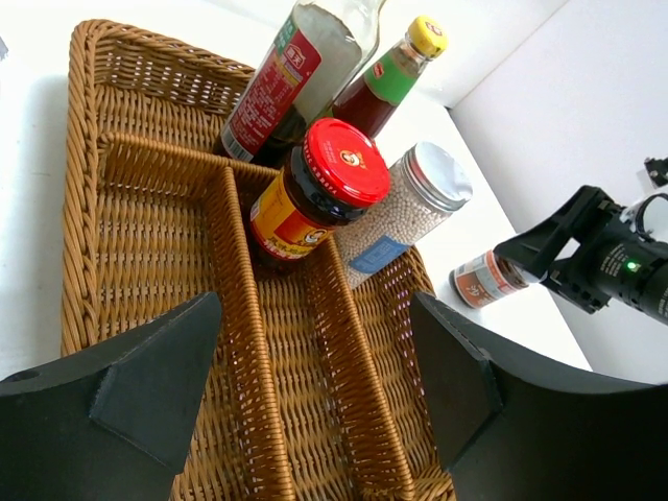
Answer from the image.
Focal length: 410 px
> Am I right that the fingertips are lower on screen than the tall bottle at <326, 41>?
Yes.
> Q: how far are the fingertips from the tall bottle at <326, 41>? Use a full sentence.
Measured at the fingertips, my distance to the tall bottle at <326, 41> is 20.5cm.
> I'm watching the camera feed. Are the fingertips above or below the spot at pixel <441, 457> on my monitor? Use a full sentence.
In the picture, the fingertips are above the spot at pixel <441, 457>.
